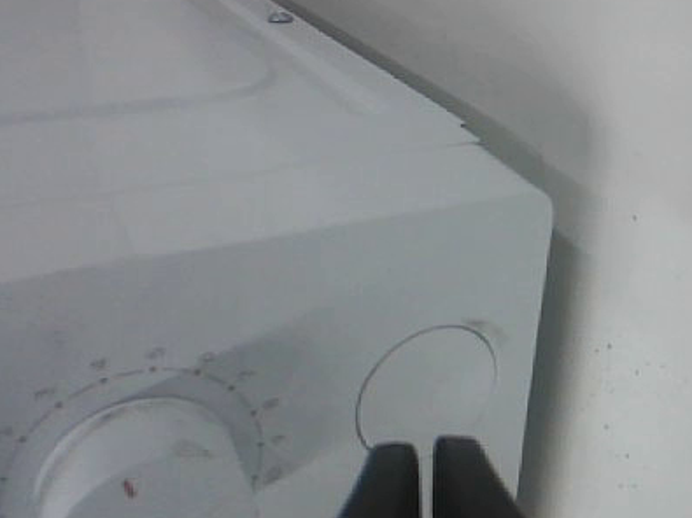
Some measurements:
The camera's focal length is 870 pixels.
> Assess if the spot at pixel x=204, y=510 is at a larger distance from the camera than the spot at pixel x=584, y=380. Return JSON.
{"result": false}
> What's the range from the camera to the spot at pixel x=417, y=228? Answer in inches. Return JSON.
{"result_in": 6.8}
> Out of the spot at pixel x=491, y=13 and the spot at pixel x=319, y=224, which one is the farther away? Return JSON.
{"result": "spot at pixel x=491, y=13"}
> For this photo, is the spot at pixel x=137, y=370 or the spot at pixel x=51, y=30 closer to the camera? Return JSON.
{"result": "spot at pixel x=137, y=370"}
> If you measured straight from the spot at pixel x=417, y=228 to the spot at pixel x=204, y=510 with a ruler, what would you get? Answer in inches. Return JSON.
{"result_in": 2.6}
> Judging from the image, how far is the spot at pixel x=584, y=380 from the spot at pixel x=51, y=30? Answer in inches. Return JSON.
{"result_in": 7.4}
